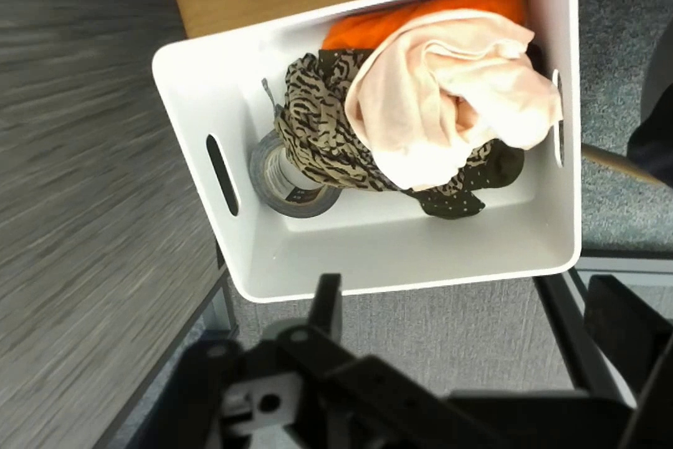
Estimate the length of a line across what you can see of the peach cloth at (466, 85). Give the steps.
Real size ≈ 17.8 cm
Edges: (354, 132), (529, 60)
Size in pixels = √((529 - 354)² + (132 - 60)²) = 189 px
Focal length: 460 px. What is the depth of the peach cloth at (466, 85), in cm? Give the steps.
Distance from the camera = focal length × real size / size in pixels = 460 × 17.8 / 189 = 43.3 cm
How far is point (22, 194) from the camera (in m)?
0.598
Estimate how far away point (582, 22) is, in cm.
112.6
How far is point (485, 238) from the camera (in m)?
0.560
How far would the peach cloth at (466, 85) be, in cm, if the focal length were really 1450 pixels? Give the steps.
Distance from the camera = focal length × real size / size in pixels = 1450 × 17.8 / 189 = 136.6 cm
